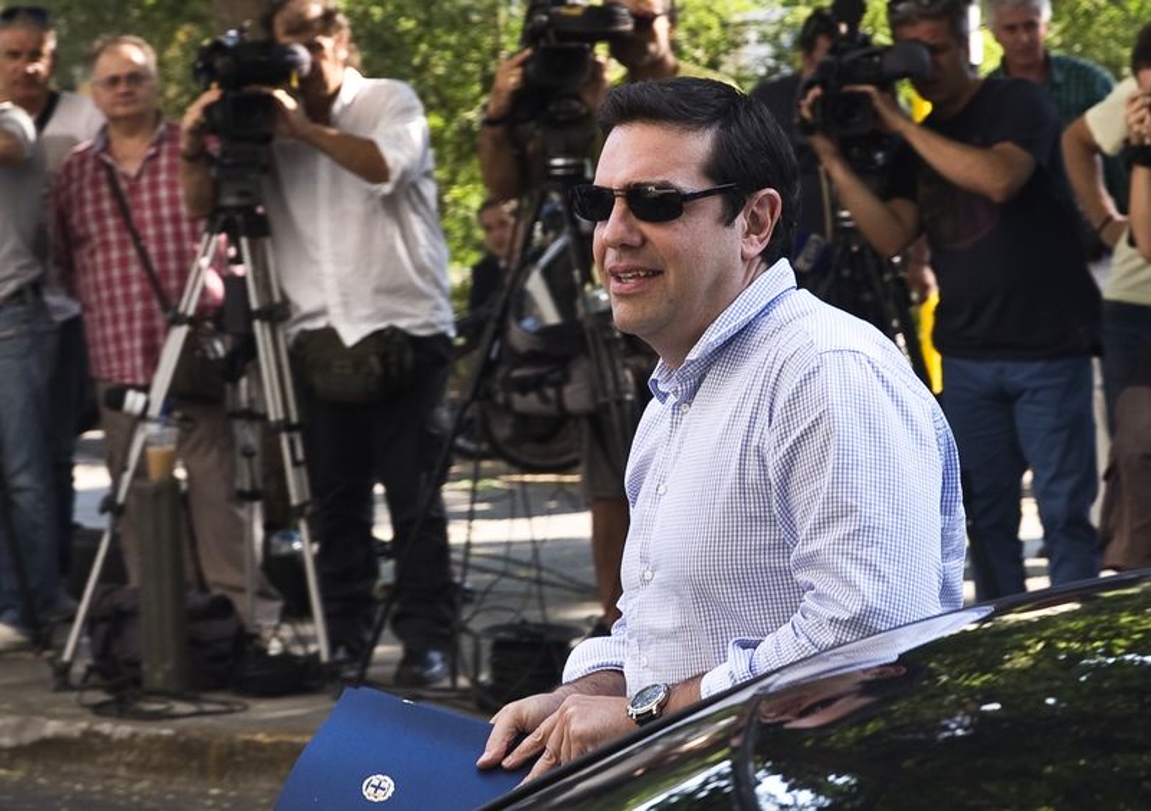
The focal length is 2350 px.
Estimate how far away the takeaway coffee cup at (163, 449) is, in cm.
711.3
